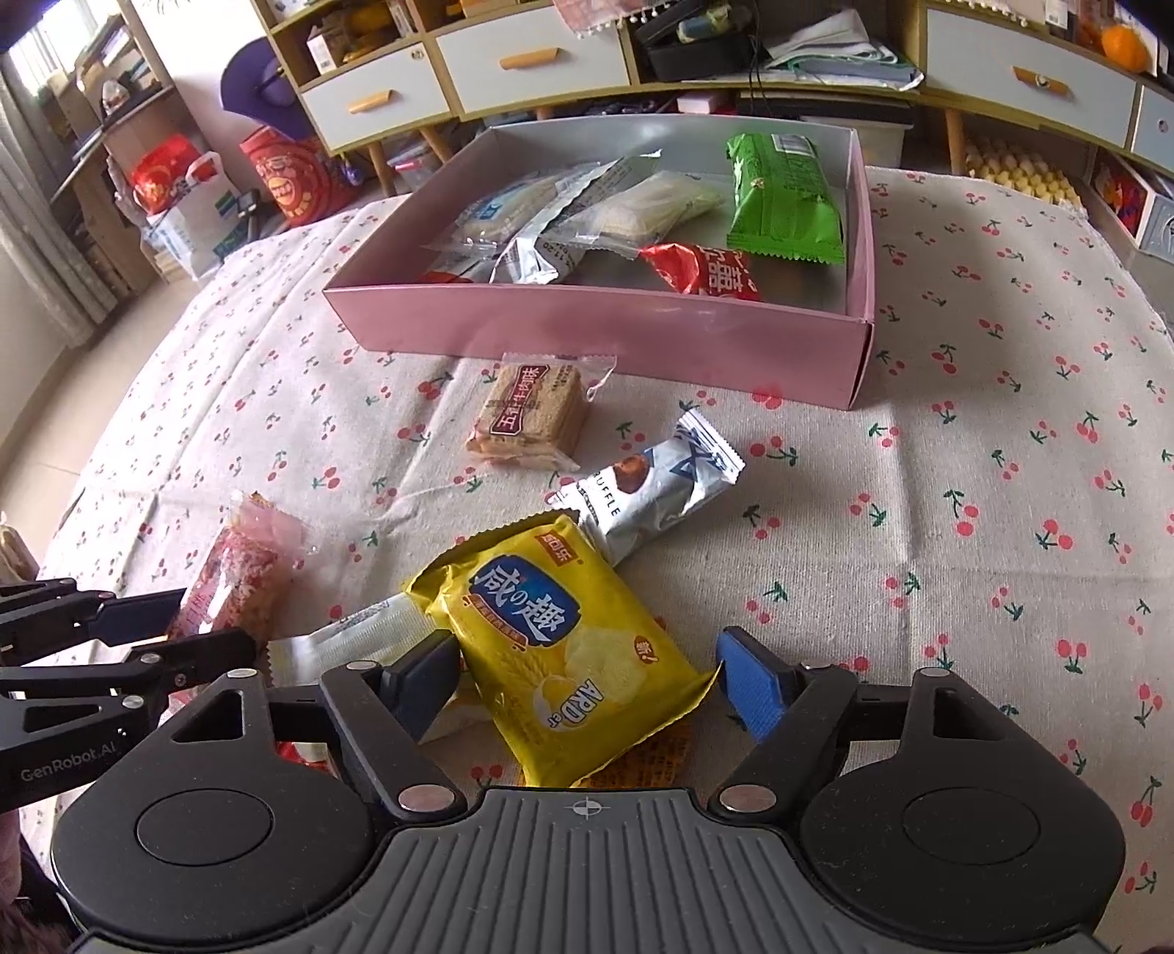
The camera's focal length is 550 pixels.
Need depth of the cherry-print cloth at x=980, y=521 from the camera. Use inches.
6.2 in
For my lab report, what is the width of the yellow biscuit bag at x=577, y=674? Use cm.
4.7 cm
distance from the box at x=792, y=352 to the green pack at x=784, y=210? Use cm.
8.9 cm
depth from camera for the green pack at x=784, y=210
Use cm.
21.4 cm
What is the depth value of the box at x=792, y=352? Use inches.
7.1 in
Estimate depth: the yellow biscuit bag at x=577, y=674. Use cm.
12.8 cm
